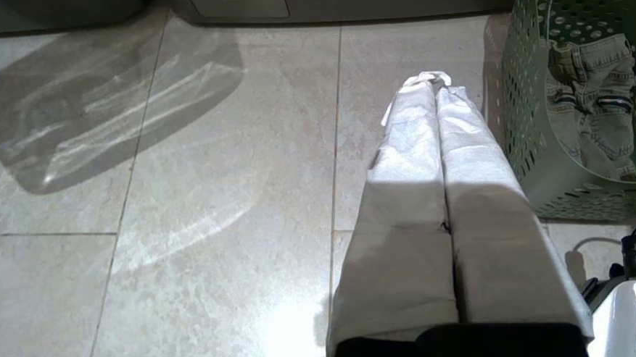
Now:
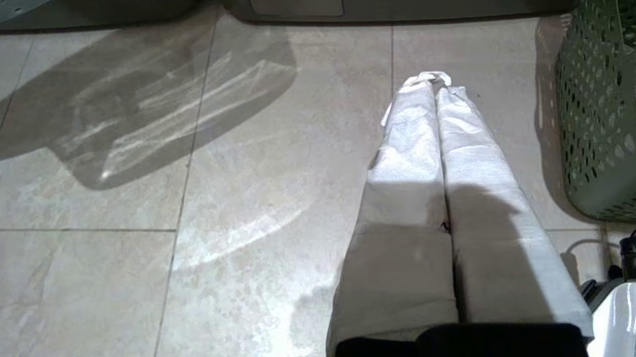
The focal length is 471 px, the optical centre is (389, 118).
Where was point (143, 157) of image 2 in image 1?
[87, 161]
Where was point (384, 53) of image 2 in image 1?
[332, 53]
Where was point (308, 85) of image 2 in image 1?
[254, 86]
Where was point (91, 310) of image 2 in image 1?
[28, 314]
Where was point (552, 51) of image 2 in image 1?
[500, 48]
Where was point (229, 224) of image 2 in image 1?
[170, 227]
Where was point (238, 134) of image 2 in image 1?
[182, 136]
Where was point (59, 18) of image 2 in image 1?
[4, 23]
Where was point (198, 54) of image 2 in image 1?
[146, 57]
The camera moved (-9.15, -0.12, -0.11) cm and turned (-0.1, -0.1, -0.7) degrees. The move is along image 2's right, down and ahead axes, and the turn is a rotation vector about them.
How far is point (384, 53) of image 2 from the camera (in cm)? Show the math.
In image 1: (332, 53)
Lens distortion: small
Without the rotation = (332, 53) rotated by (0.1, 0.1, 0.7) degrees = (334, 51)
Shift in x = 334 - 384 = -50 px
Pixels from centre = 334 - 389 = -55 px
Depth = (focal length * move right - pixels from centre * move ahead) / shift = (471 * (-9.15) - (-55) * (-0.11)) / (-50) = (-4309.65 - 6.05) / (-50) = -4315.7 / (-50) = 86.3 cm
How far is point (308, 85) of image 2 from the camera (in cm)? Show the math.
In image 1: (254, 86)
Lens distortion: small
Without the rotation = (254, 86) rotated by (0.1, 0.1, 0.7) degrees = (255, 84)
Shift in x = 255 - 308 = -53 px
Pixels from centre = 255 - 389 = -134 px
Depth = (focal length * move right - pixels from centre * move ahead) / shift = (471 * (-9.15) - (-134) * (-0.11)) / (-53) = (-4309.65 - 14.74) / (-53) = -4324.39 / (-53) = 81.6 cm
